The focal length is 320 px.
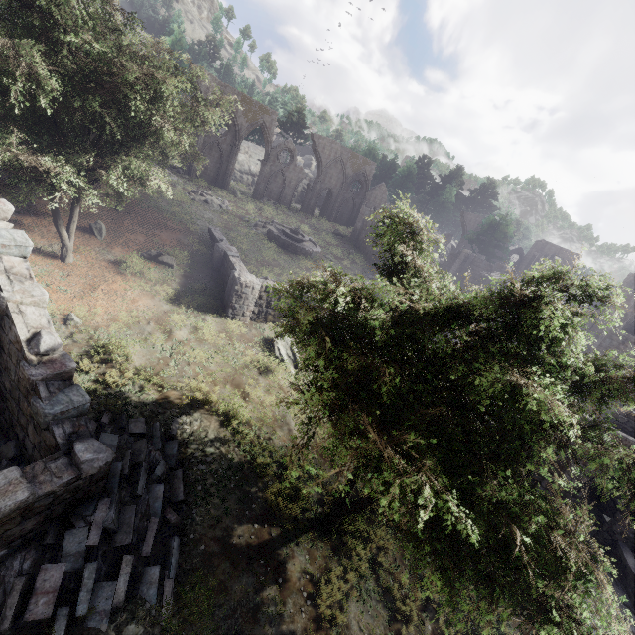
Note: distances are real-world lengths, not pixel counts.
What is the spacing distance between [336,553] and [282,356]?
8712 mm

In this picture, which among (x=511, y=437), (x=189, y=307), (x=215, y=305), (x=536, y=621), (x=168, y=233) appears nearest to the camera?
(x=536, y=621)

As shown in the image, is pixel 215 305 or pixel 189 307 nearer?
pixel 189 307

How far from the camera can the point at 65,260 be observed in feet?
47.5

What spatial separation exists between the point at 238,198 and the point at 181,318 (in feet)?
80.5

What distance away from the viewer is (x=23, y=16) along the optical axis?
8734mm

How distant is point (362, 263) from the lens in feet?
119

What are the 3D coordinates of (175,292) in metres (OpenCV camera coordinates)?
(-7.42, -1.32, 16.55)

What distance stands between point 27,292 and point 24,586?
610 centimetres

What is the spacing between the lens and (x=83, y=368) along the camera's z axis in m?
10.9

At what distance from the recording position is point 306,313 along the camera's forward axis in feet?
20.4

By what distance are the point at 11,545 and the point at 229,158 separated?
3709 centimetres

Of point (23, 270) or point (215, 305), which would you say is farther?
point (215, 305)

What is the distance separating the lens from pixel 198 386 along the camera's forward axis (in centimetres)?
1234

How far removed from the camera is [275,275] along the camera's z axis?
79.8ft

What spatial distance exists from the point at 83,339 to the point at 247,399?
21.4ft

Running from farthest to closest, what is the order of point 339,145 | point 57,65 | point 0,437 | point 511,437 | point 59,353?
point 339,145, point 57,65, point 0,437, point 59,353, point 511,437

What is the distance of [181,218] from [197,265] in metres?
6.45

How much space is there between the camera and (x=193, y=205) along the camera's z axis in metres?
27.4

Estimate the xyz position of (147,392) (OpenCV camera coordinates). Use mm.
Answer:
(-6130, 2699, 11438)

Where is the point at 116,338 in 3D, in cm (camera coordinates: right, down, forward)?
(-768, 82, 1214)

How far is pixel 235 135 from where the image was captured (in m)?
34.8

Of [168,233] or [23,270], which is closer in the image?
[23,270]
